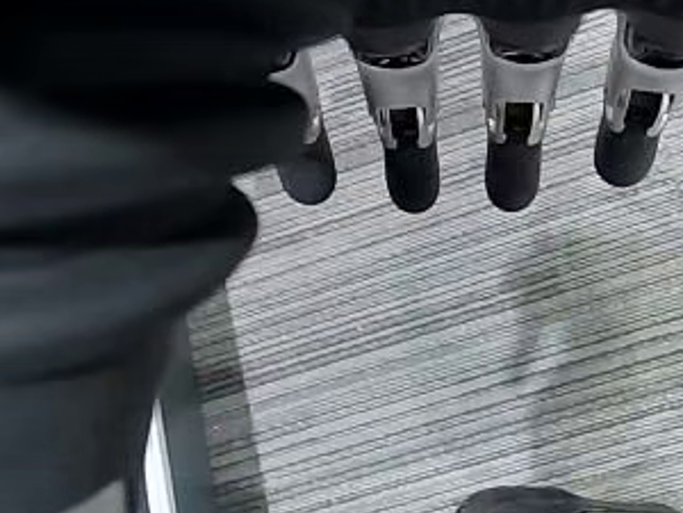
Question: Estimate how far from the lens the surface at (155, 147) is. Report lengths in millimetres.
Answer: 67

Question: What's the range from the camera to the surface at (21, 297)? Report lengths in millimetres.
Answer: 70

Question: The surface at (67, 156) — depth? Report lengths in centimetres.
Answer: 6.4

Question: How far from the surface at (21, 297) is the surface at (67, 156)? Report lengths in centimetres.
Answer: 1.4

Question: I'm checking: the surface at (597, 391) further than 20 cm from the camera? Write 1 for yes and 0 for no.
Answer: 1

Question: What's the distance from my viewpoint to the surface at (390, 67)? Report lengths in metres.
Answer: 0.162

